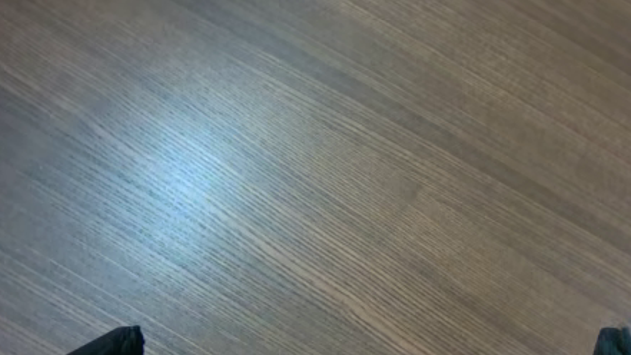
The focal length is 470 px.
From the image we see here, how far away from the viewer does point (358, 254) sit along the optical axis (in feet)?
0.98

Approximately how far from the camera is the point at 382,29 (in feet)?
1.15

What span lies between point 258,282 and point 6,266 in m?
0.14

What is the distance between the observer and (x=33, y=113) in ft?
1.05

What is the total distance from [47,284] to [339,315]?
0.17 m

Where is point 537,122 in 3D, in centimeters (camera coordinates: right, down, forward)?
(16.6, -4.2, 33.2)

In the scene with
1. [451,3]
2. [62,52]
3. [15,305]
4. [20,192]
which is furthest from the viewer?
[451,3]

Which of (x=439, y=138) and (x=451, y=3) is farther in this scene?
(x=451, y=3)

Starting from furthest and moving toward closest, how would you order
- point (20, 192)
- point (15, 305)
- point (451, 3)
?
point (451, 3)
point (20, 192)
point (15, 305)

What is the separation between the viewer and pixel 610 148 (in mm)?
327

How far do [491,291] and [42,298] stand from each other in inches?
10.71

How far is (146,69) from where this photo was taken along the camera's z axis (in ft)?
1.09

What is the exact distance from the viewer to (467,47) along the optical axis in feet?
1.14

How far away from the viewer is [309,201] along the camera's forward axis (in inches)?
12.12

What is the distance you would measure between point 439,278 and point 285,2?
23.0cm

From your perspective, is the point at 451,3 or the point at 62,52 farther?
the point at 451,3

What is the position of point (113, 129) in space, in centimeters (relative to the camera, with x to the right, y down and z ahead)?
(-12.9, -3.1, 31.8)

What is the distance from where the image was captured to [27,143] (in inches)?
12.34

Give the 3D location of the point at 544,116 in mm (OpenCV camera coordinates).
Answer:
(173, -46, 333)

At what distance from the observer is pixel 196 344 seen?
27.9 centimetres

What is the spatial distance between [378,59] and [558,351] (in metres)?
0.24

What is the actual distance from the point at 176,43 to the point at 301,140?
0.368ft
